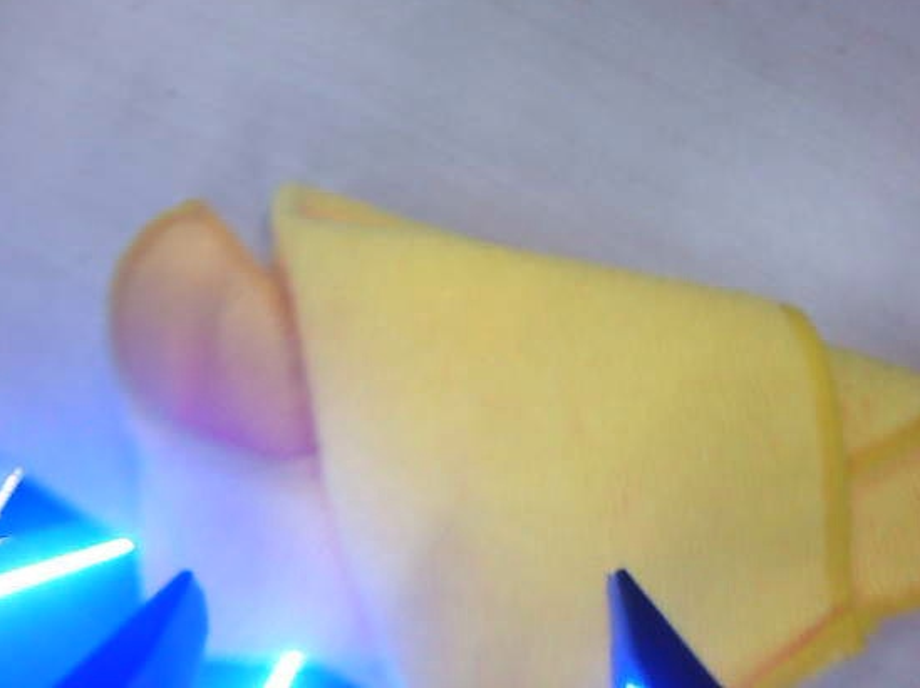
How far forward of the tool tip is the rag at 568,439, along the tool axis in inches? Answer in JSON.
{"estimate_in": 3.3}

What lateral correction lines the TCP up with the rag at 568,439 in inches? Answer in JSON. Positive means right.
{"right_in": 1.2}

